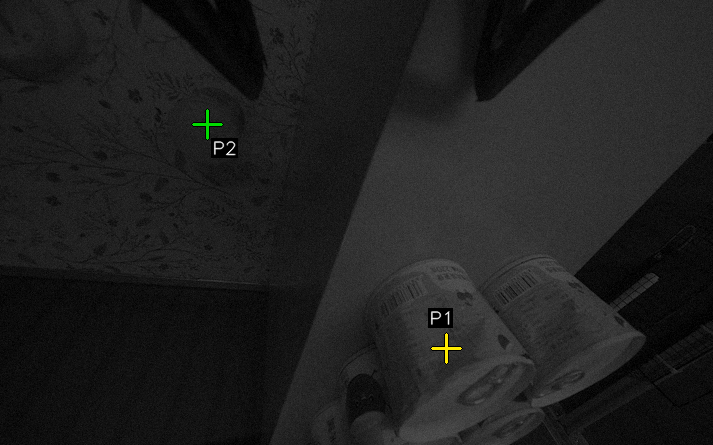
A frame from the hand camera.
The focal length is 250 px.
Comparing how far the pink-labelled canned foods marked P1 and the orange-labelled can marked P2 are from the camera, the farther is the orange-labelled can.
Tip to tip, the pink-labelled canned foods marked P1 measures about four inches.
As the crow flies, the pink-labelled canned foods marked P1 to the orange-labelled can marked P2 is fourteen inches.
